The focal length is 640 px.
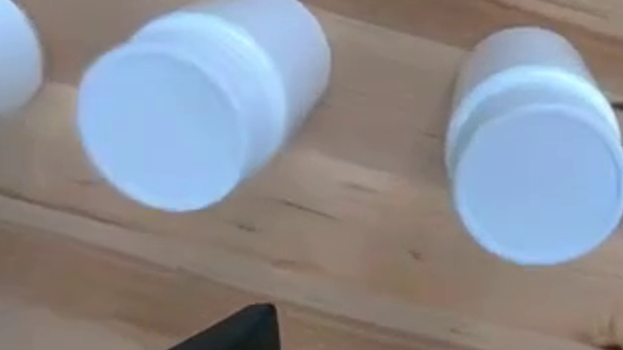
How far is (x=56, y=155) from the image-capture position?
23.0 cm

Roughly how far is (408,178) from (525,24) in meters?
0.059

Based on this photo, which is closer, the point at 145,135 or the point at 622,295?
the point at 145,135

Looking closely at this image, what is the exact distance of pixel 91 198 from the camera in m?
0.234

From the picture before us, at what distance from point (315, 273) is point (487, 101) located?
0.370ft

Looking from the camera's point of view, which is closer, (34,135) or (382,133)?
(382,133)

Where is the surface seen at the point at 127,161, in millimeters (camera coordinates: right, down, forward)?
(-36, -2, 141)

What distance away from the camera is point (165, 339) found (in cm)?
25.2

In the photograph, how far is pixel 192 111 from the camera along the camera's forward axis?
13.4 cm

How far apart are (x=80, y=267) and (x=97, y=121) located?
0.403 feet

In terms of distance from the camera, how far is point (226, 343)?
90mm

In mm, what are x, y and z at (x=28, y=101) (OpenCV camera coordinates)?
(-87, -22, 225)

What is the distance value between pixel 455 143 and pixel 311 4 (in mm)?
78

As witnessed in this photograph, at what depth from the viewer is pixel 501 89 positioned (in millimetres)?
131

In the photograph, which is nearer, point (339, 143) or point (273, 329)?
point (273, 329)

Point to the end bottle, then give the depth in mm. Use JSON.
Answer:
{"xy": [538, 169], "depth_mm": 120}

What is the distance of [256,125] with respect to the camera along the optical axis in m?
0.137

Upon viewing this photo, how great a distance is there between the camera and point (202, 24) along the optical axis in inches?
5.74
